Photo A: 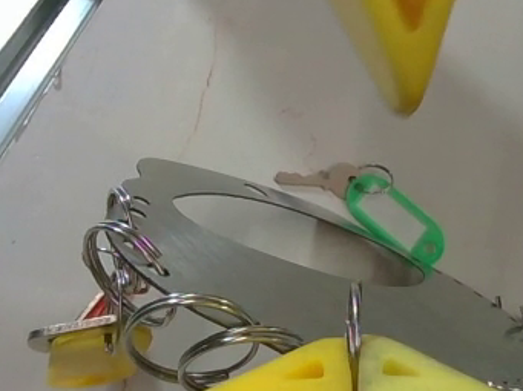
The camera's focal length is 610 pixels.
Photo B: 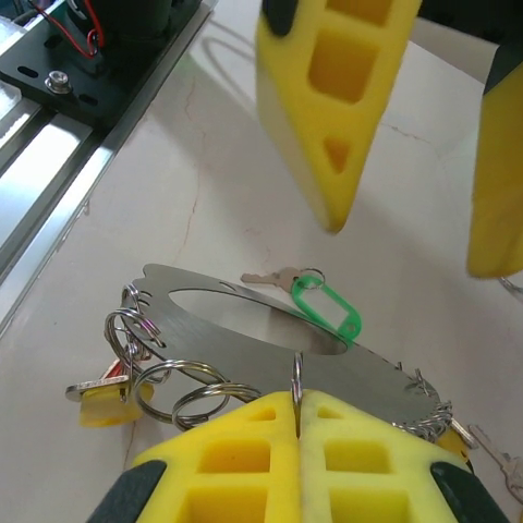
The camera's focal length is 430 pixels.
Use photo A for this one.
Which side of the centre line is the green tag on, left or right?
right
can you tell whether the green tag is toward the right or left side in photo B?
right
